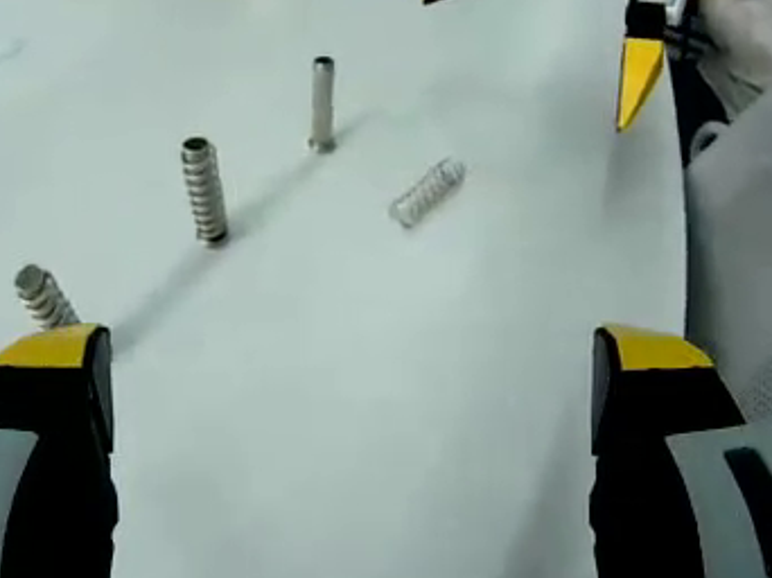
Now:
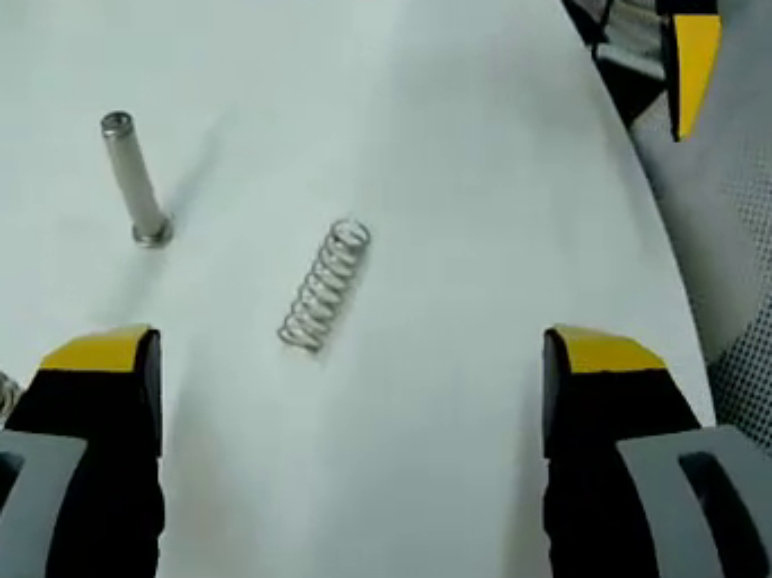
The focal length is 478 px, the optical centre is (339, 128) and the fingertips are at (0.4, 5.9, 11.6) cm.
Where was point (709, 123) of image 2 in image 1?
[741, 159]
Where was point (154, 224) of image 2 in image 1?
[326, 138]
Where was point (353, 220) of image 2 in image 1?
[456, 161]
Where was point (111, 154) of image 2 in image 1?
[315, 83]
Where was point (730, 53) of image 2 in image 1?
[770, 98]
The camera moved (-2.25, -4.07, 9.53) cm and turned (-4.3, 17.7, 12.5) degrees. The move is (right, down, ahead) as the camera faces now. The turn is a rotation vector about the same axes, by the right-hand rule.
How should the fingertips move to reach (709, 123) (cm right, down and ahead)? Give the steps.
Match in image 1: (741, 159)
Lens distortion: too large to triangulate
Depth ≈ 19.7 cm
Right of the camera ≈ 19.6 cm
Down from the camera ≈ -0.3 cm
Offset = (right, down, depth) - fingertips = (19.6, -0.3, 19.7) - (0.4, 5.9, 11.6) = (19.2, -6.2, 8.1) cm
Is that point where the fingertips would close? no
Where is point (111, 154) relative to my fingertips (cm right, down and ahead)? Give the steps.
Match in image 1: (315, 83)
Lens distortion: large, but it mostly cancels out here
Corrected for the turn = (315, 83) rotated by (4.3, -17.7, -12.5) degrees = (145, 66)
Disparity in y = 66 - 154 = -88 px
Pixels from centre = 66 - 128 = -62 px
Depth = (focal length × move down - pixels from centre × move ahead) / disparity = (478 × (-4.07) - (-62) × 9.53) / (-88) = (-1945.46 - (-590.86)) / (-88) = -1354.6 / (-88) = 15.4 cm
Right of the camera ≈ -7.9 cm
Down from the camera ≈ 0.9 cm
Offset = (right, down, depth) - fingertips = (-7.9, 0.9, 15.4) - (0.4, 5.9, 11.6) = (-8.3, -5.0, 3.8) cm
Is that point where the fingertips would close? no
